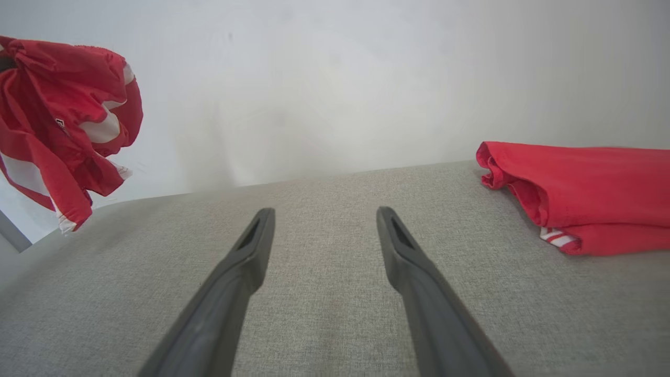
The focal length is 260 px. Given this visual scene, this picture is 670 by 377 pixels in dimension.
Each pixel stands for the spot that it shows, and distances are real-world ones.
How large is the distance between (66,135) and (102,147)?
0.042 m

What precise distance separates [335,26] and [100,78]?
0.351 meters

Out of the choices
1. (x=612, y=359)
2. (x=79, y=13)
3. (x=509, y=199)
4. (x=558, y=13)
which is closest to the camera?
(x=612, y=359)

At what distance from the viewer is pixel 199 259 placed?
26.4 cm

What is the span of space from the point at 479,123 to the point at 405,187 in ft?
0.858

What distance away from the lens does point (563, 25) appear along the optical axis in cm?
37.7

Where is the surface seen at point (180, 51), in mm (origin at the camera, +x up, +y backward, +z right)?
(267, -495, -301)

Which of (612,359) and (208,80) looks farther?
(208,80)

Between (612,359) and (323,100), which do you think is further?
(323,100)

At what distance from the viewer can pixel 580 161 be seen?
0.238 metres

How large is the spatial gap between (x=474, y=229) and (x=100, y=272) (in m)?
0.402

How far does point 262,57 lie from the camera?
18.74 inches

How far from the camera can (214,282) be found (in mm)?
71

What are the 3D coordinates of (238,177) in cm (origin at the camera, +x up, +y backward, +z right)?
(2.3, -60.8, -22.5)

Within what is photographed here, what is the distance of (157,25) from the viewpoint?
18.79 inches

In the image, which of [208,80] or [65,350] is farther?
[208,80]

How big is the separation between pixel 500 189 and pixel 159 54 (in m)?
0.638

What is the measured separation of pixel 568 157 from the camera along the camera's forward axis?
24.9cm

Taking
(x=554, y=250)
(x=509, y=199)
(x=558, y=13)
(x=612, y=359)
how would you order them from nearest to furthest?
(x=612, y=359), (x=554, y=250), (x=509, y=199), (x=558, y=13)

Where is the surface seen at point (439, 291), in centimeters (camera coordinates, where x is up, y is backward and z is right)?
(-2.9, -7.1, 2.9)

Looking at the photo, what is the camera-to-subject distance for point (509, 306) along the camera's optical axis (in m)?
0.163

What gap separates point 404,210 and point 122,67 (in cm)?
40.5

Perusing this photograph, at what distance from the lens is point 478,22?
39.7 cm
